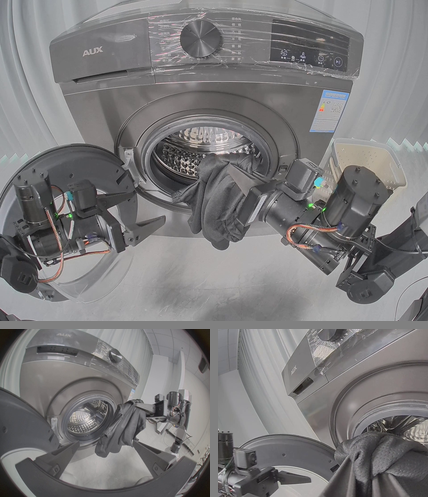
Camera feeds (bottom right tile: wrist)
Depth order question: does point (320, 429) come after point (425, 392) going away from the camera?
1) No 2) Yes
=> 2
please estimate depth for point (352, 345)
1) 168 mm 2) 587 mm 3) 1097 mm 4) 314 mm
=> 1
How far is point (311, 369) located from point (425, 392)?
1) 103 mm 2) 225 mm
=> 2
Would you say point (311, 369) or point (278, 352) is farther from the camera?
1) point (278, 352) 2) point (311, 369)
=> 1
